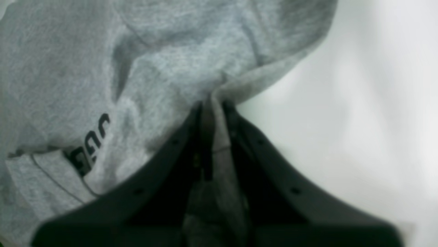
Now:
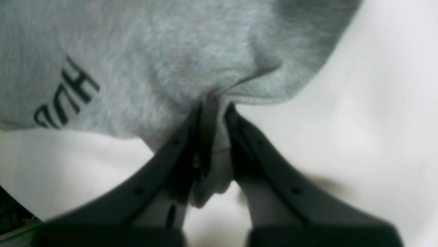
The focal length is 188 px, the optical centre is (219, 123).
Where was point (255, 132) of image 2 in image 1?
on the gripper
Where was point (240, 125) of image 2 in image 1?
on the gripper
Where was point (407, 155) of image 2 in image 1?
out of view
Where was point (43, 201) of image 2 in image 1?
out of view
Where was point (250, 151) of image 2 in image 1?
on the gripper
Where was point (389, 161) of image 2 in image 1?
out of view
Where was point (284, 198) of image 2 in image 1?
on the gripper
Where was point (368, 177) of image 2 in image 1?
out of view
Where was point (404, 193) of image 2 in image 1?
out of view
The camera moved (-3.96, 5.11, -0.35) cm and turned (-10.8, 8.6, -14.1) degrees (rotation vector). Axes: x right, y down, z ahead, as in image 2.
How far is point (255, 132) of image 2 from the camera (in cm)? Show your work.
Same point in image 1: it moves with the camera, so can't triangulate
Depth by eye: about 9.0 cm
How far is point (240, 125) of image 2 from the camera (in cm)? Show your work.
Same point in image 1: it moves with the camera, so can't triangulate
Depth by eye: about 9.5 cm
